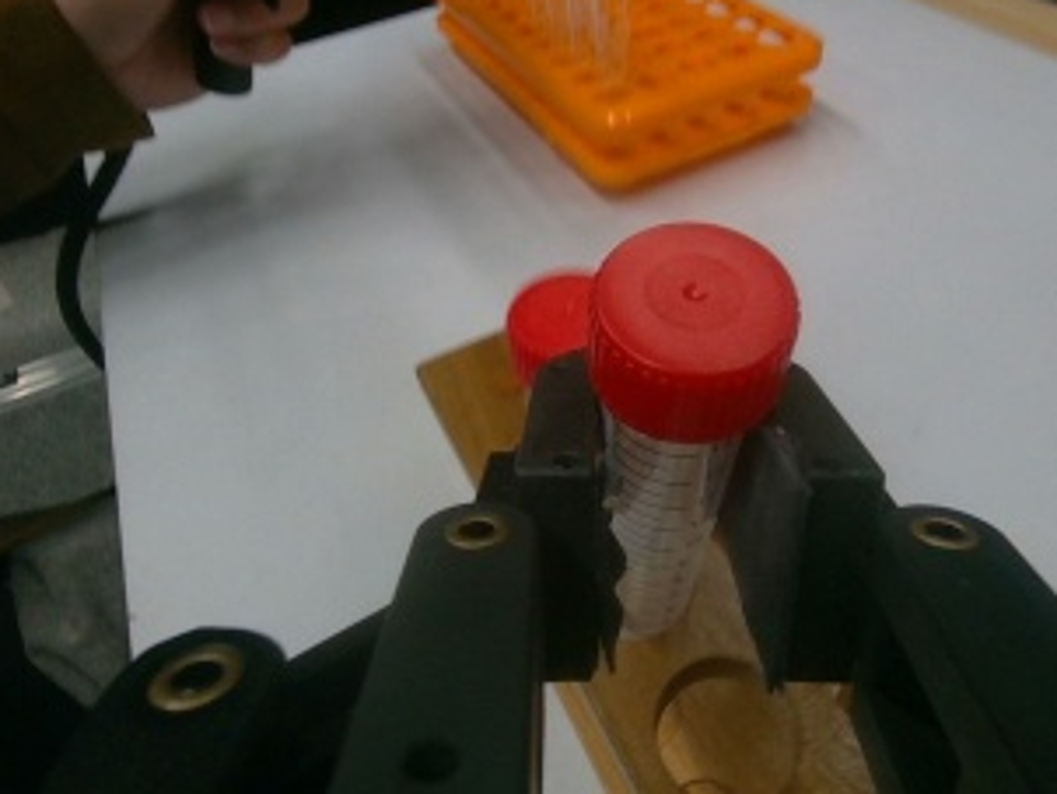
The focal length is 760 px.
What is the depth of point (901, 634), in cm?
6.5
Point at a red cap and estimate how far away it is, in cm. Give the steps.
Location: (691, 292)
Edge pixels: (593, 334), (796, 334)
Size in the image = 796 - 593 = 203 px
Actual size ≈ 2.0 cm
Distance = focal length * actual size / size in the image = 760 * 2.0 / 203 = 7.5 cm
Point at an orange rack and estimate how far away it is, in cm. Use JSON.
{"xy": [708, 89], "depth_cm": 33.9}
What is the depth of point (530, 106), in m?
0.391
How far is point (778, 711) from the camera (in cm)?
11.6
